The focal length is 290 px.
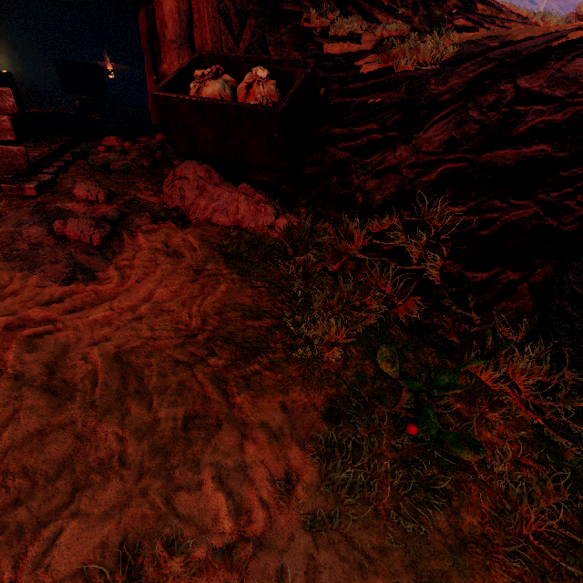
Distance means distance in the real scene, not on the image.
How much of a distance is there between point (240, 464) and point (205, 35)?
466 centimetres

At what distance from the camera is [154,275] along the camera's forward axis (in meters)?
2.45

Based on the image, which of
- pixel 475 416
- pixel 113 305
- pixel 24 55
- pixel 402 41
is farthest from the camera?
pixel 24 55

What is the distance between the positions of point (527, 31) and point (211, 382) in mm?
4869

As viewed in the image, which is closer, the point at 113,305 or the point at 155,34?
the point at 113,305

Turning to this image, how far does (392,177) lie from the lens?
9.27ft

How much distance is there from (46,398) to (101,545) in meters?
0.84

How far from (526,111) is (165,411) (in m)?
3.49

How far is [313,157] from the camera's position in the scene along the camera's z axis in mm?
3629

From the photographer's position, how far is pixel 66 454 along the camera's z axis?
4.40ft

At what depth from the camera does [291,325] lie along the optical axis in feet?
6.88

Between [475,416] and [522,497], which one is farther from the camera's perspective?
[475,416]

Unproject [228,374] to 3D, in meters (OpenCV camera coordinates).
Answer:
(-0.39, 0.51, 1.80)

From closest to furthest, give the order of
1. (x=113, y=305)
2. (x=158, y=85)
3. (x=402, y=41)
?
(x=113, y=305), (x=158, y=85), (x=402, y=41)

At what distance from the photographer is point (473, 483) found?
1.39 meters

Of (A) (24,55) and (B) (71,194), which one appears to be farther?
(A) (24,55)

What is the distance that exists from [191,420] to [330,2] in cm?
742

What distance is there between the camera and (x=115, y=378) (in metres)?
1.69

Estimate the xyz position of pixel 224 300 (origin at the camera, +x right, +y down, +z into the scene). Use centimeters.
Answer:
(-51, 7, 221)

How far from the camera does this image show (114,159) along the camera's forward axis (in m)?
4.30

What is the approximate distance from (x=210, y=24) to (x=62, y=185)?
8.74ft

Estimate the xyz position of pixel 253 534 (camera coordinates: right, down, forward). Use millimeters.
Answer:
(-150, 964, 1157)

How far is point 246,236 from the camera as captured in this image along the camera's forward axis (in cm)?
299
